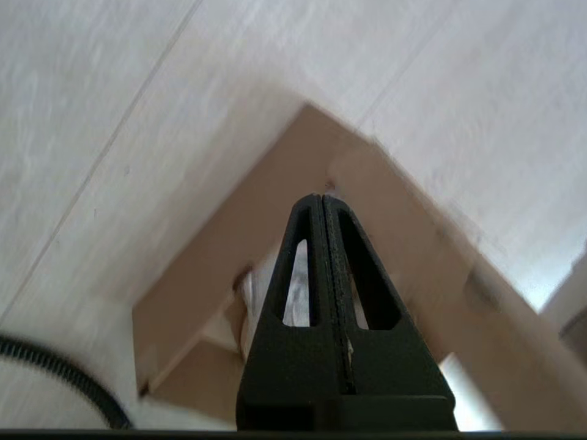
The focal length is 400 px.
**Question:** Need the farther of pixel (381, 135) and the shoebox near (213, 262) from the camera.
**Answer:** pixel (381, 135)

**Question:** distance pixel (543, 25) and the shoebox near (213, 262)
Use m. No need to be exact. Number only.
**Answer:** 0.50

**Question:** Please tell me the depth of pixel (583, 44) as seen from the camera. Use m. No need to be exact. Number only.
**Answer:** 0.54

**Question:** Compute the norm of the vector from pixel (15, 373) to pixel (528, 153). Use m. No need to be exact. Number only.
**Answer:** 0.75

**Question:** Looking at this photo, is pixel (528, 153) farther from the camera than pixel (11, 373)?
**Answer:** Yes.

